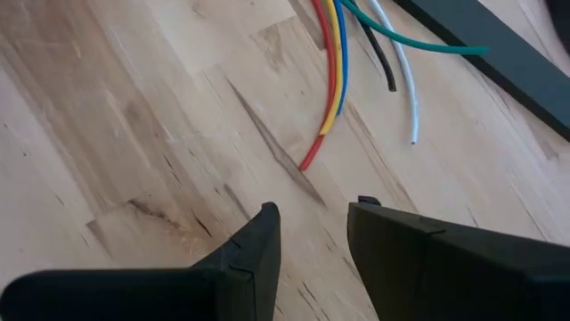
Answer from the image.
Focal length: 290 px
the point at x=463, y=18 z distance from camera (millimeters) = 246
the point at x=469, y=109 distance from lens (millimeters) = 233
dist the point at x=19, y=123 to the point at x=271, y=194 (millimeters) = 139
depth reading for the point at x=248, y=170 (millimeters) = 176
